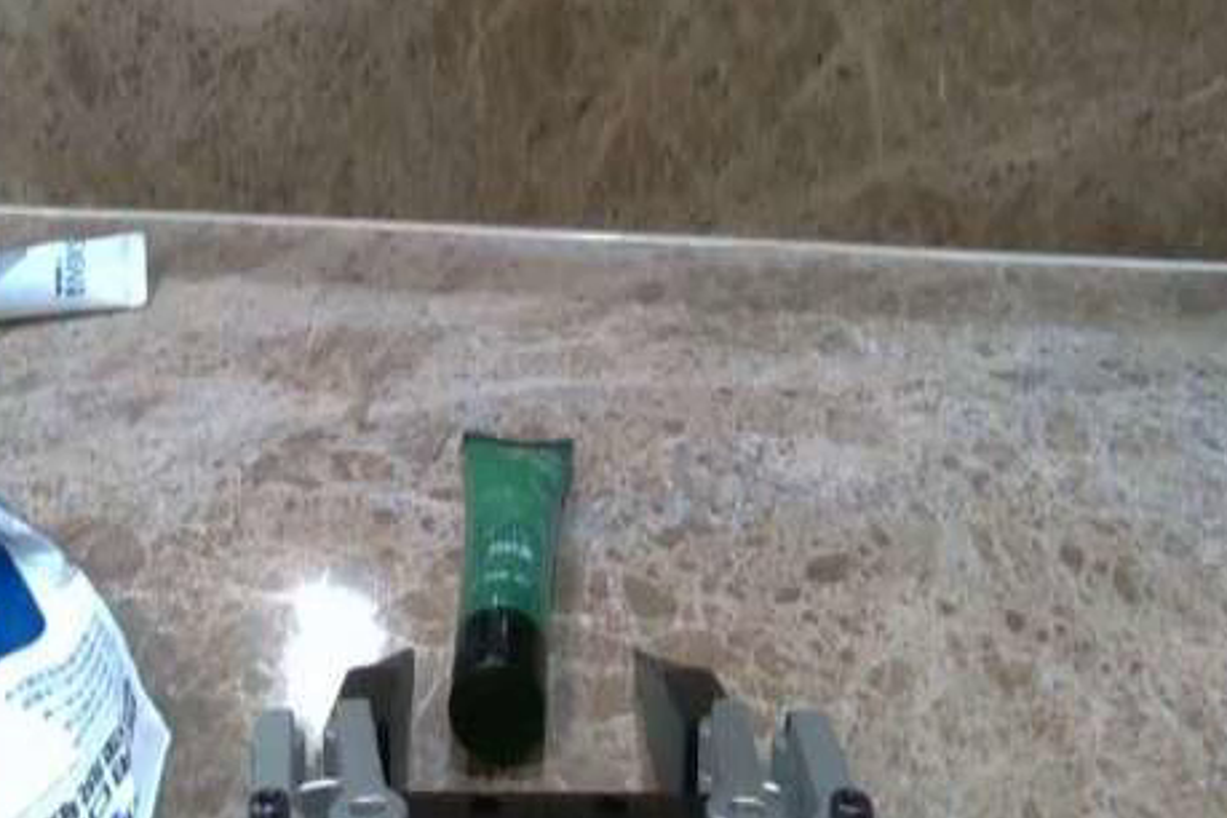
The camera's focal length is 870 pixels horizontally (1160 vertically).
Q1. What distance is the white packet at (57,736) from the camera at? Report lengths in centimeters. Round it. Answer in JSON.
A1. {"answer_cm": 21}

Q2. Given the green tube at (514,477) and the small white tube at (62,276), return the one closer to the camera. Answer in JSON.
A2. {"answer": "green tube"}

Q3. 1 cm wide hole, the green tube at (514,477) pass or not
Answer in JSON.
A3. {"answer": false}

